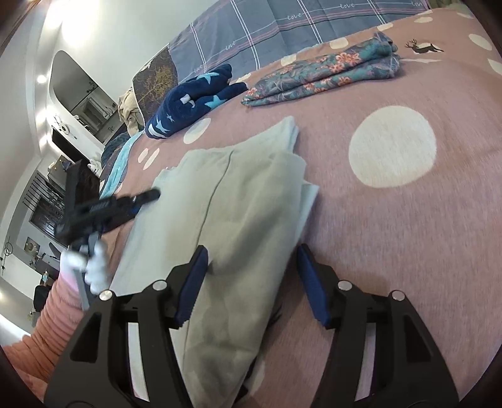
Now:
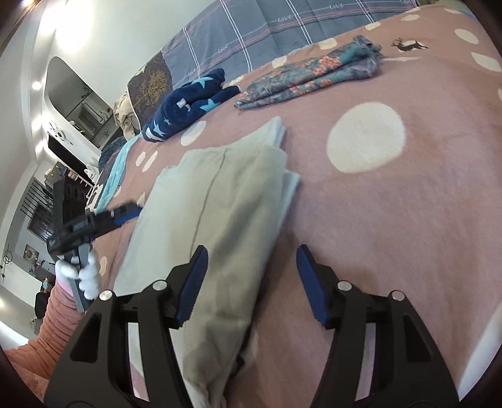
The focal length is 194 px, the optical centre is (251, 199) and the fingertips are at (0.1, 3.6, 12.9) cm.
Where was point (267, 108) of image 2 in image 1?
[277, 105]
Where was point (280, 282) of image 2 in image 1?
[296, 311]
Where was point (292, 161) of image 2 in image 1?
[308, 168]
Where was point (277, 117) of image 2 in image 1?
[290, 117]
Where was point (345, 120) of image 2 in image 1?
[368, 123]
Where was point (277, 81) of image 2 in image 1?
[289, 77]
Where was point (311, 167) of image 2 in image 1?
[330, 176]
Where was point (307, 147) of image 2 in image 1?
[325, 152]
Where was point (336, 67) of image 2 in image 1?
[355, 65]
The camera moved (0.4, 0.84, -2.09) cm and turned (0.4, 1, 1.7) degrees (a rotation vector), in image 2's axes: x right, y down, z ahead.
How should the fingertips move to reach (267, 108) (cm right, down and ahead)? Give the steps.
Same point in image 1: (277, 105)
Lens distortion: small
Without the rotation = (277, 105) rotated by (-0.4, -1, -1.7) degrees = (271, 106)
Shift in x = 271 − 267 = 4 px, too small to triangulate
Depth ≈ 24.2 cm
Right of the camera ≈ 2.2 cm
Down from the camera ≈ -12.4 cm
From the fingertips = (right, down, depth) − fingertips = (2.2, -12.4, 24.2) − (0.1, 3.6, 12.9) = (2.1, -16.0, 11.3) cm
Between the fingers? no
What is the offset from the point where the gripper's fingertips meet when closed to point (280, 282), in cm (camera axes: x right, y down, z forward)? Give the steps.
Same point in image 1: (296, 311)
Lens distortion: too large to triangulate
Depth ≈ 11.4 cm
Right of the camera ≈ 1.9 cm
Down from the camera ≈ 5.3 cm
From the fingertips = (right, down, depth) − fingertips = (1.9, 5.3, 11.4) − (0.1, 3.6, 12.9) = (1.8, 1.7, -1.5) cm
Between the fingers? maybe
